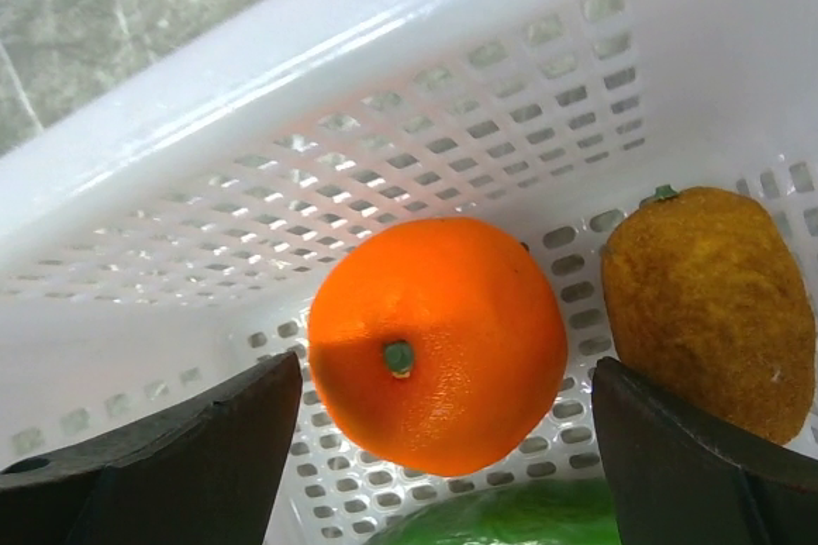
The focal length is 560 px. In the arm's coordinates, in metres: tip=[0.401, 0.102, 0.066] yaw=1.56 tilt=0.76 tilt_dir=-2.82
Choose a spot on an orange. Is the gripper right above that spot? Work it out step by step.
Orange: at (437, 328)
Going straight down, the gripper lands at: (441, 369)
Error right in the image ≈ 0.004 m
Error up in the image ≈ 0.014 m
Image right, in the arm's axes = (cos(yaw), sin(yaw)) = (cos(1.56), sin(1.56)) = (0.011, 1.000)
Image up, in the arm's axes = (-sin(yaw), cos(yaw)) = (-1.000, 0.011)
Move = error right × image right + error up × image up = 0.004 × (0.011, 1.000) + 0.014 × (-1.000, 0.011) = (-0.014, 0.004) m
Goal = tip + move = (0.401, 0.102) + (-0.014, 0.004) = (0.387, 0.106) m
Distance to move = √((-0.014)² + 0.004²) = 0.015 m
Lined up (within 0.02 m)? 0.015 < 0.02, so yes
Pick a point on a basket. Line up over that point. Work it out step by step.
Basket: at (176, 220)
Going straight down, the gripper lands at: (441, 369)
Error right in the image ≈ -0.056 m
Error up in the image ≈ 0.040 m
Image right, in the arm's axes = (cos(yaw), sin(yaw)) = (cos(1.56), sin(1.56)) = (0.011, 1.000)
Image up, in the arm's axes = (-sin(yaw), cos(yaw)) = (-1.000, 0.011)
Move = error right × image right + error up × image up = -0.056 × (0.011, 1.000) + 0.040 × (-1.000, 0.011) = (-0.041, -0.056) m
Goal = tip + move = (0.401, 0.102) + (-0.041, -0.056) = (0.360, 0.046) m
Distance to move = √((-0.041)² + (-0.056)²) = 0.069 m
Already lined up (within 0.02 m)? 0.069 ≥ 0.02, so no
